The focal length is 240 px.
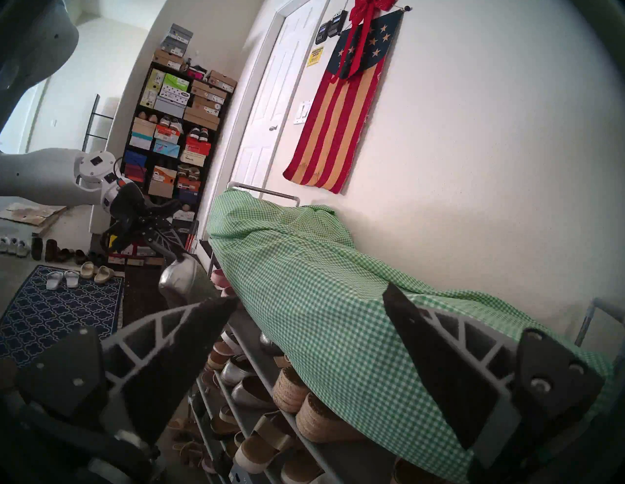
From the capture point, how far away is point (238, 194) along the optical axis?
2.159ft

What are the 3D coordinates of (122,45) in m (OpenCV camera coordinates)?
(-3.187, -3.289, 2.916)

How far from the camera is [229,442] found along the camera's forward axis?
0.567 m

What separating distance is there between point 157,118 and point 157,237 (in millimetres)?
1999

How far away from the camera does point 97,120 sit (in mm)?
3173

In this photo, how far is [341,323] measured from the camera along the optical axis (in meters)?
0.258

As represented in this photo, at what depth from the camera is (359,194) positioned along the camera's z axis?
0.733 m

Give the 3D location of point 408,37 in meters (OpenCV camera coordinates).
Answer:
(0.315, -0.661, 0.654)

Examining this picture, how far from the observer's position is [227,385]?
0.592m

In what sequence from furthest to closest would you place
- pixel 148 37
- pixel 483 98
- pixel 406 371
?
pixel 148 37 > pixel 483 98 > pixel 406 371

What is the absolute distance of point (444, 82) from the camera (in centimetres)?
55.6

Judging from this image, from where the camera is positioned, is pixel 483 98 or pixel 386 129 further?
pixel 386 129

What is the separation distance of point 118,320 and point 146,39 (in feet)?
7.659

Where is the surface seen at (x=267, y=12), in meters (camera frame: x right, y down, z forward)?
(-0.414, -2.121, 1.823)

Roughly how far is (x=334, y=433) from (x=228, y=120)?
223.4cm

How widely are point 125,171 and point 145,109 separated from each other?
1.775 feet

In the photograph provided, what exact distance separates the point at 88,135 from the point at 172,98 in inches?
115.97

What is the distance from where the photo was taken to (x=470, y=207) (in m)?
0.486

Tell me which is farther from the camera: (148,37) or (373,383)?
(148,37)

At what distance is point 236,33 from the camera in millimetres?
2017

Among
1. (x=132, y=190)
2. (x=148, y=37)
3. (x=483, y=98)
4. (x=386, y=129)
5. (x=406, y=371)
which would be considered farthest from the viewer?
(x=148, y=37)

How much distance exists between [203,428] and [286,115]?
1410mm

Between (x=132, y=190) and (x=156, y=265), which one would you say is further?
(x=156, y=265)
